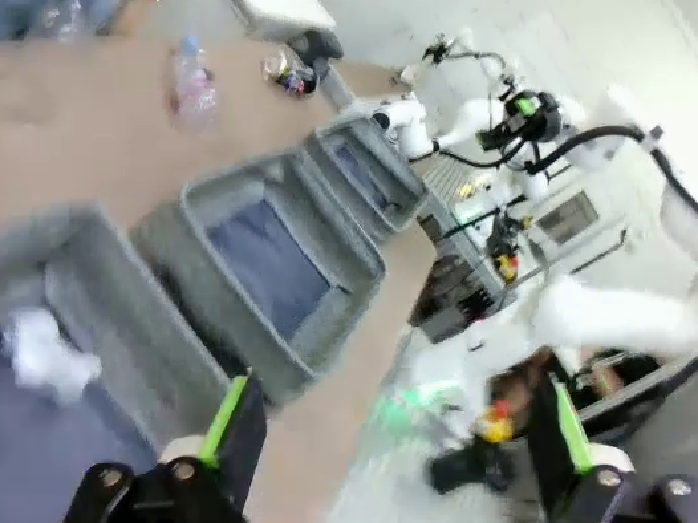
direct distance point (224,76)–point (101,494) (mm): 766
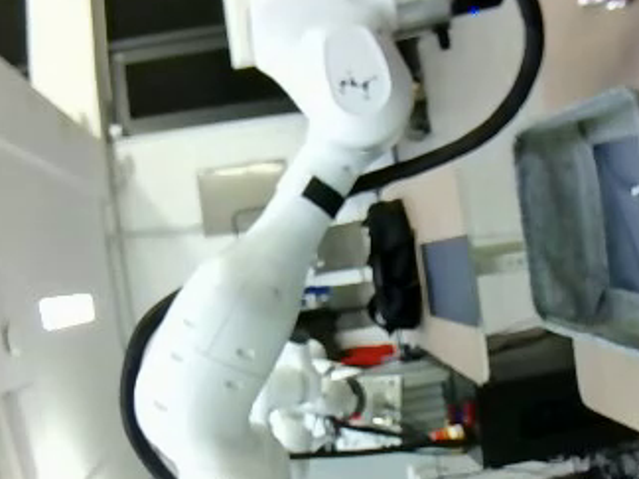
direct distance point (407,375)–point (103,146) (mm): 4034
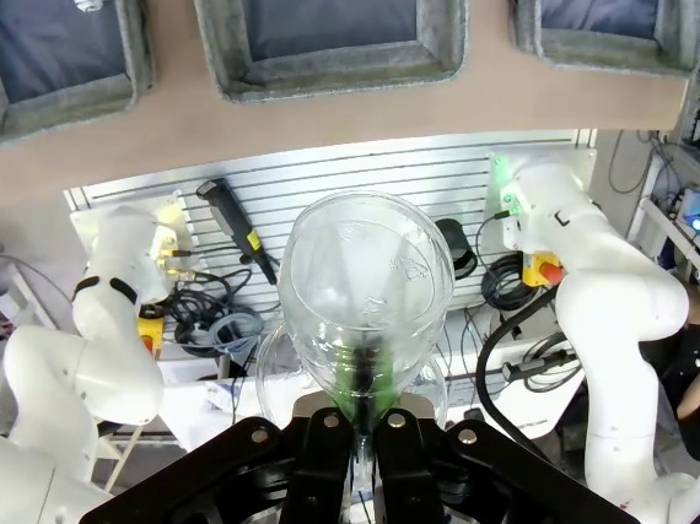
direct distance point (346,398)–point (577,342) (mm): 567
